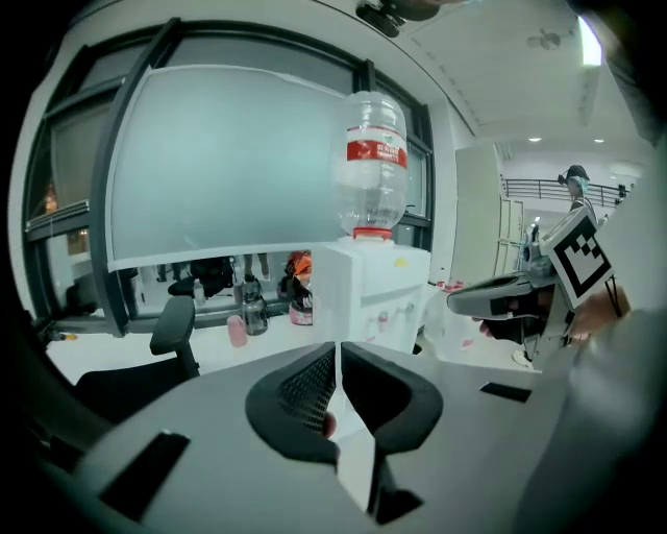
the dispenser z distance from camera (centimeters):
41.2
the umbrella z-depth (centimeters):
no umbrella in view
